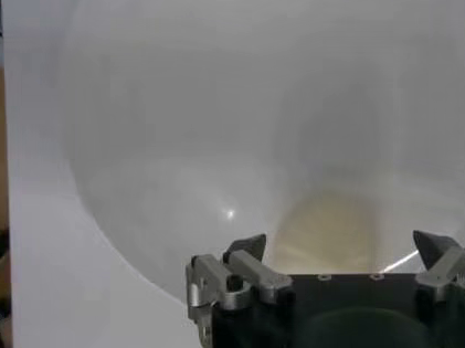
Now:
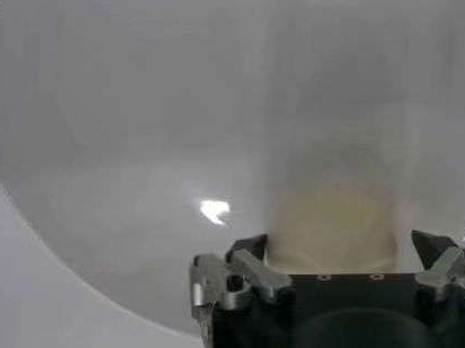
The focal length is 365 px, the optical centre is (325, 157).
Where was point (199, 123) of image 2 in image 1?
[225, 146]
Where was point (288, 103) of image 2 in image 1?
[294, 133]
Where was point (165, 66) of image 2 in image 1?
[201, 103]
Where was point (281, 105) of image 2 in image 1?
[288, 135]
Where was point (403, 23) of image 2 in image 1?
[385, 75]
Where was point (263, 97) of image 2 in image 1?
[274, 129]
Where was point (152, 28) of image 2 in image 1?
[194, 75]
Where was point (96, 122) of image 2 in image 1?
[148, 143]
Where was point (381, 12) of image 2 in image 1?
[368, 67]
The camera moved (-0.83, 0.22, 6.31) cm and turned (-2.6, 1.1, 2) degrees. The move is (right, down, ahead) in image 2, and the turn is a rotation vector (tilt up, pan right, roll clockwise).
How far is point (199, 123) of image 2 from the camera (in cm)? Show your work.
Match in image 1: (225, 146)
Lens distortion: small
Corrected for the turn = (225, 146) rotated by (2.6, -1.1, -2) degrees = (217, 133)
Parallax in x = 217 - 199 = 18 px
Pixels from centre = 217 - 325 = -108 px
Depth = (focal length * move right - pixels from centre * move ahead) / parallax = (365 * (-0.83) - (-108) * 6.31) / 18 = (-302.95 - (-681.48)) / 18 = 378.53 / 18 = 21.0 cm
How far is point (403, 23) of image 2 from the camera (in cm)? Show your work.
Match in image 1: (385, 75)
Lens distortion: small
Corrected for the turn = (385, 75) rotated by (2.6, -1.1, -2) degrees = (375, 56)
Parallax in y = 56 - 23 = 33 px
Pixels from centre = 56 - 157 = -101 px
Depth = (focal length * move down - pixels from centre * move ahead) / parallax = (365 * 0.22 - (-101) * 6.31) / 33 = (80.3 - (-637.31)) / 33 = 717.61 / 33 = 21.7 cm
